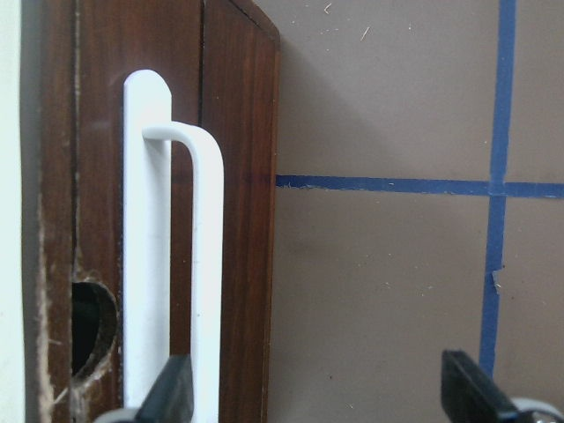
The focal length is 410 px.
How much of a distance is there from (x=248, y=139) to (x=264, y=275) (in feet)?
0.34

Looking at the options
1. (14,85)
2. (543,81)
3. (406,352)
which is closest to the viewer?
(14,85)

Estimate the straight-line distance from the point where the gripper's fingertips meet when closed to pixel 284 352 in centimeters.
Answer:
17.8

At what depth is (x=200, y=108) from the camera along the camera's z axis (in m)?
0.21

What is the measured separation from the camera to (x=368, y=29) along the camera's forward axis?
29.3 cm

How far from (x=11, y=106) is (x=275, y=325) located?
0.25 meters

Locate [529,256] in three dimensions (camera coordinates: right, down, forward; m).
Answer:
(0.160, 0.028, 0.265)

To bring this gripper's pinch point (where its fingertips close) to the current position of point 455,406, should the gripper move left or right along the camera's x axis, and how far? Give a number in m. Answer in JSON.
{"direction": "right", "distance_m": 0.045}

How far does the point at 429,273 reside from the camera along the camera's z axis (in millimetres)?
287

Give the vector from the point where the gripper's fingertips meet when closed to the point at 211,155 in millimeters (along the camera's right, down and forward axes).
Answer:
(-41, -81, 3)

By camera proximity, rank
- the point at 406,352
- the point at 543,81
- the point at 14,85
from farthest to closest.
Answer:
the point at 406,352
the point at 543,81
the point at 14,85

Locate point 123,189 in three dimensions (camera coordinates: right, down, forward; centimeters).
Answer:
(-6.3, -1.0, 16.3)

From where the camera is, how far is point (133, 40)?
0.537ft

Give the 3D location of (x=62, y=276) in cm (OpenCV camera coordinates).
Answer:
(-7.4, 2.1, 13.6)

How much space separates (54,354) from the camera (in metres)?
0.14

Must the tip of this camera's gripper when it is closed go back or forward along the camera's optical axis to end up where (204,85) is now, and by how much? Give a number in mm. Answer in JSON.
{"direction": "forward", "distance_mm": 53}

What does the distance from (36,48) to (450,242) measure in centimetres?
25.6

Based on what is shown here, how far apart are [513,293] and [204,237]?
0.21 meters

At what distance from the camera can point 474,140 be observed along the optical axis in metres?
0.27

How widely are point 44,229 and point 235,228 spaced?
0.14 m

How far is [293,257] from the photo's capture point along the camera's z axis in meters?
0.32

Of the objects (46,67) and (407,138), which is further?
(407,138)

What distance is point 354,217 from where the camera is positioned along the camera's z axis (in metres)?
0.30

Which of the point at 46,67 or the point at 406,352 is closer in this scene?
the point at 46,67

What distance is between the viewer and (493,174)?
27.0 centimetres

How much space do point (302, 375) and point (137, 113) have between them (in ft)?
0.81

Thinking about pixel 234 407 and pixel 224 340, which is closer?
pixel 224 340
